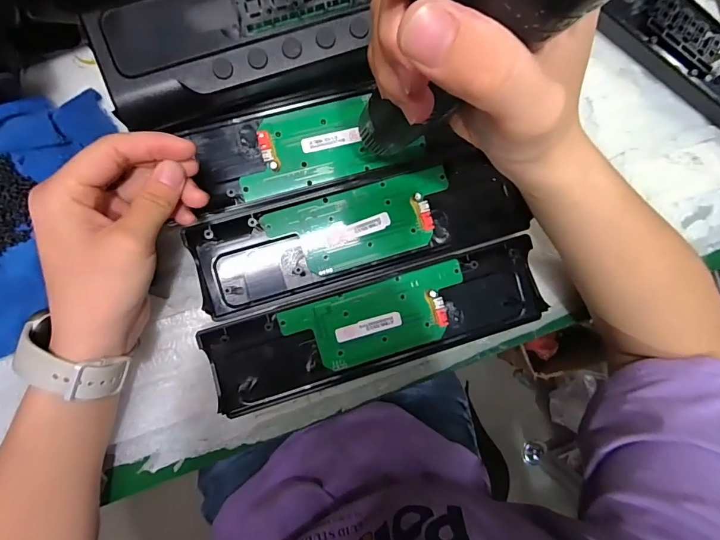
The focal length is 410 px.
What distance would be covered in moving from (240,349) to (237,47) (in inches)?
7.87

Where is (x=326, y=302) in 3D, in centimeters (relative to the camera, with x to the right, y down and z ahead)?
(-2.4, 2.4, 29.7)

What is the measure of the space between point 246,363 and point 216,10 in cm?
23.0

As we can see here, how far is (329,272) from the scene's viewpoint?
0.30 metres

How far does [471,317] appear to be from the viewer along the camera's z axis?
1.040 ft

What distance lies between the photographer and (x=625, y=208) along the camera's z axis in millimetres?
232

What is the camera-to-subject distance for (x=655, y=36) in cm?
32.6

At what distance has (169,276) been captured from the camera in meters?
0.30

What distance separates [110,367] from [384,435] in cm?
29.9

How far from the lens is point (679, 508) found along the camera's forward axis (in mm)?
211

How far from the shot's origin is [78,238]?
0.683 feet

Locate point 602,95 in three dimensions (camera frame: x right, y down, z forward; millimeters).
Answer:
(194, -140, 327)

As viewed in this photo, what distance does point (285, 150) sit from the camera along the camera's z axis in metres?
0.29

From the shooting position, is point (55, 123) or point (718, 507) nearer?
point (718, 507)

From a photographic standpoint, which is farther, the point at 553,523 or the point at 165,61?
the point at 553,523

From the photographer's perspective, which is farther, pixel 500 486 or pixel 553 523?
pixel 500 486

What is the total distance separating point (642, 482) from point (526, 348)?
749 mm

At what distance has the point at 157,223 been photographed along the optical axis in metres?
0.23

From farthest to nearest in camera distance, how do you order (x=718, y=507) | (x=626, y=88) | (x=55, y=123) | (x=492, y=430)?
(x=492, y=430) → (x=626, y=88) → (x=55, y=123) → (x=718, y=507)

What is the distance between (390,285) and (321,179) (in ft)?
0.30

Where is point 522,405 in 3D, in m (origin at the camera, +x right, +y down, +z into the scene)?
(0.438, 0.367, 1.104)

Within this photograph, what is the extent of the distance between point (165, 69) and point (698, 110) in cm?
40.8

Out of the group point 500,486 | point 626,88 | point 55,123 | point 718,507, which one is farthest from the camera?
point 500,486
